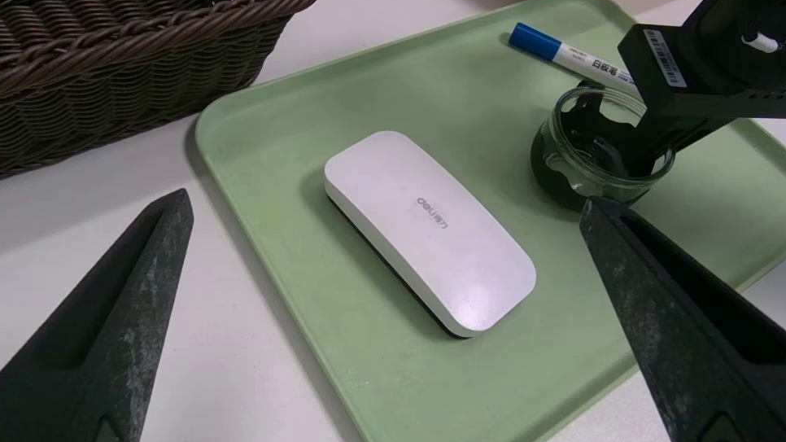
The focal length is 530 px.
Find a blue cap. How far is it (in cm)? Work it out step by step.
Location: (527, 37)
Endpoints: (512, 31), (556, 53)
Apparent size = √((556 - 512)² + (53 - 31)²) = 49 px
Real size ≈ 3.8 cm
Distance from the camera = focal length × real size / apparent size = 530 × 3.8 / 49 = 41.1 cm
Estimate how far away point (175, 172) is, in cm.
32.1
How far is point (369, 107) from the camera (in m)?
0.365
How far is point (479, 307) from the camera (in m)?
0.267
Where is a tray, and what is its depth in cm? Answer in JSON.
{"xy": [455, 402], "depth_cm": 26.6}
